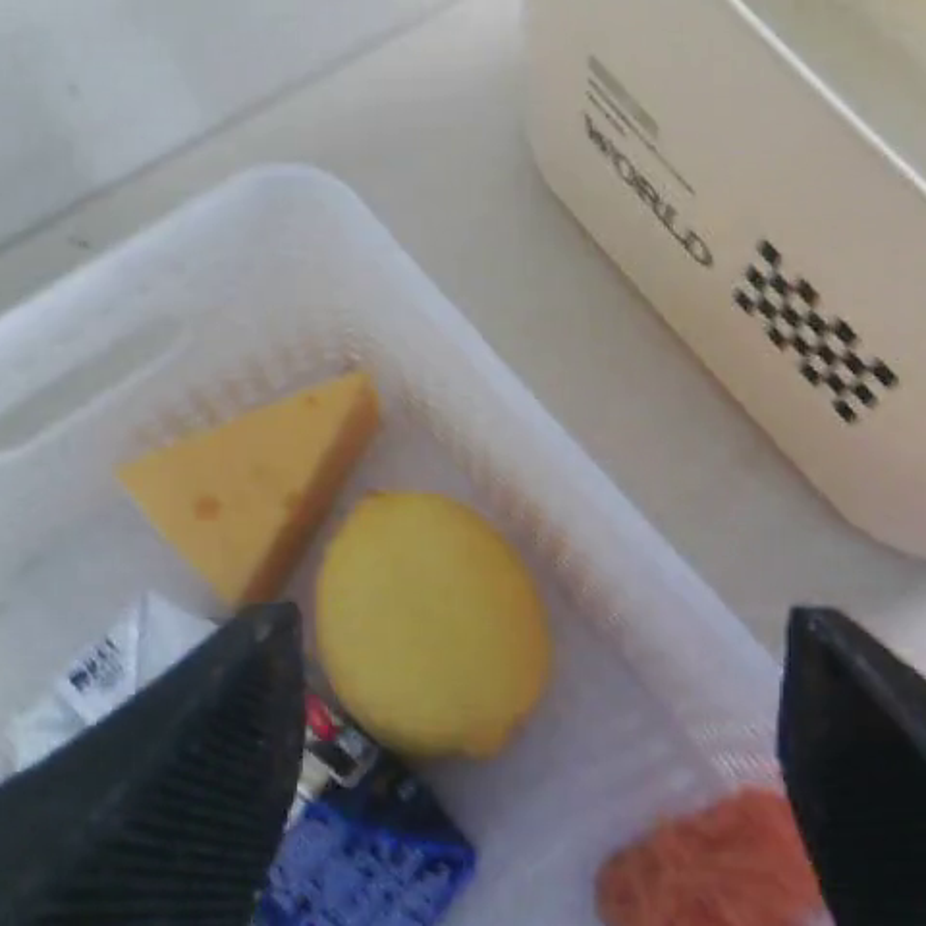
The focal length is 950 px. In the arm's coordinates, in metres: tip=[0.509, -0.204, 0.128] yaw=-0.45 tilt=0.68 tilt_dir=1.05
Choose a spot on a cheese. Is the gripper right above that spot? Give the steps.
Cheese: at (244, 492)
Spot straight below the gripper: (522, 699)
Offset right in the picture: about -0.071 m
Offset up in the picture: about 0.051 m
Picture right, in the arm's axes = (cos(yaw), sin(yaw)) = (cos(-0.45), sin(-0.45)) = (0.900, -0.435)
Picture up, in the arm's axes = (-sin(yaw), cos(yaw)) = (0.435, 0.900)
Move = offset right * picture right + offset up * picture up = -0.071 * (0.900, -0.435) + 0.051 * (0.435, 0.900) = (-0.042, 0.077) m
Target = tip + move = (0.509, -0.204) + (-0.042, 0.077) = (0.467, -0.127) m
Length of the move = sqrt((-0.042)^2 + 0.077^2) = 0.088 m
Lined up (within 0.02 m)? 0.088 >= 0.02, so no
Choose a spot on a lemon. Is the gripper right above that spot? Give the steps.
Lemon: at (433, 620)
Spot straight below the gripper: (522, 699)
Offset right in the picture: about -0.021 m
Offset up in the picture: about 0.018 m
Picture right, in the arm's axes = (cos(yaw), sin(yaw)) = (cos(-0.45), sin(-0.45)) = (0.900, -0.435)
Picture up, in the arm's axes = (-sin(yaw), cos(yaw)) = (0.435, 0.900)
Move = offset right * picture right + offset up * picture up = -0.021 * (0.900, -0.435) + 0.018 * (0.435, 0.900) = (-0.011, 0.025) m
Target = tip + move = (0.509, -0.204) + (-0.011, 0.025) = (0.498, -0.179) m
Length of the move = sqrt((-0.011)^2 + 0.025^2) = 0.027 m
Lined up (within 0.02 m)? 0.027 >= 0.02, so no
